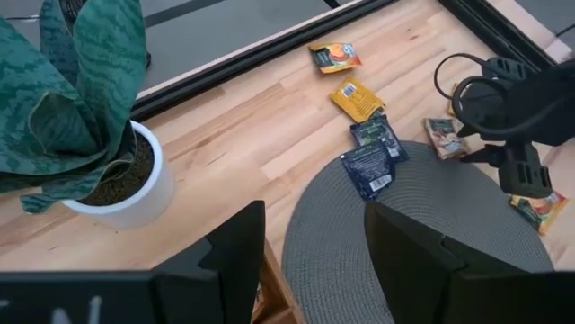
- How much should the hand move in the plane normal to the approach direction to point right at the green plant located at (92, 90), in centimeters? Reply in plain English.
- To center the green plant located at (92, 90) on the tool axis, the gripper moves 14.9cm left and 3.5cm up.
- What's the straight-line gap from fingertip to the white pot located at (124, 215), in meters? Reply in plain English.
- Straight-line range from the fingertips to the white pot located at (124, 215): 0.232m.
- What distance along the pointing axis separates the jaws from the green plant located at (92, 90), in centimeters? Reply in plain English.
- Only counting the approach direction, the green plant located at (92, 90) is forward of the fingertip plane by 11.1cm.
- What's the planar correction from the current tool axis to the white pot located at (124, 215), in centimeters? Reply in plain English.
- Aligning the claw with the white pot located at (124, 215) in the gripper frame takes 16.5cm left and 8.1cm down.
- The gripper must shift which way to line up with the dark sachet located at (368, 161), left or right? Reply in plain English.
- To reach the dark sachet located at (368, 161), the hand has to go right.
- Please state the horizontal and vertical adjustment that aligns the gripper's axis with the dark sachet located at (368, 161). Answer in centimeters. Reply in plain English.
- The sideways and vertical offset from the gripper's axis to the dark sachet located at (368, 161) is 9.4cm right and 7.3cm down.
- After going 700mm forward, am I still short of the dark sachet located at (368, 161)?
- no
